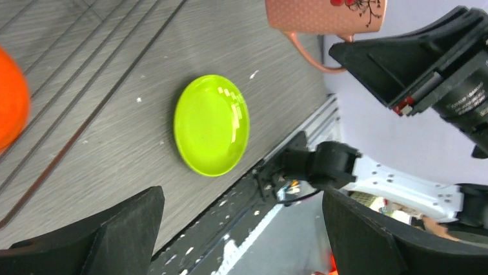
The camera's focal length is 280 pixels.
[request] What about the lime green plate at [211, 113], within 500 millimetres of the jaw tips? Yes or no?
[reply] yes
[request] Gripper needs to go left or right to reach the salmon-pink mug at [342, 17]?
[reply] right
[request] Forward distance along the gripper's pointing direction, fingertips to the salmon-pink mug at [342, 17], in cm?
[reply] 17.0
